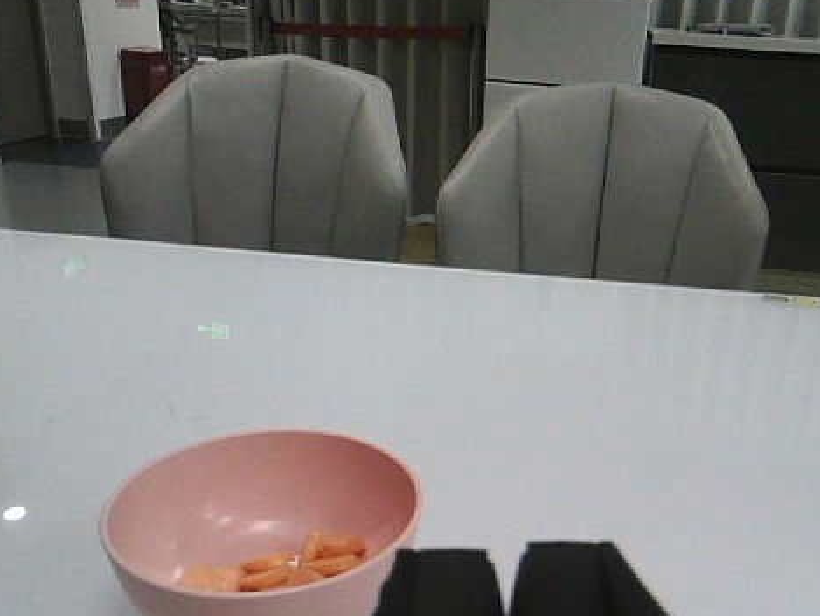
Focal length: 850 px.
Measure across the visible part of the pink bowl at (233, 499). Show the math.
Physical size ~ 12.5 cm
Opposite edges: (104, 544), (411, 544)
Size in pixels = 411 - 104 = 307 px
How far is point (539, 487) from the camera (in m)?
0.52
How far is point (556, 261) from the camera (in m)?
1.34
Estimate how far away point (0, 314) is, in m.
0.73
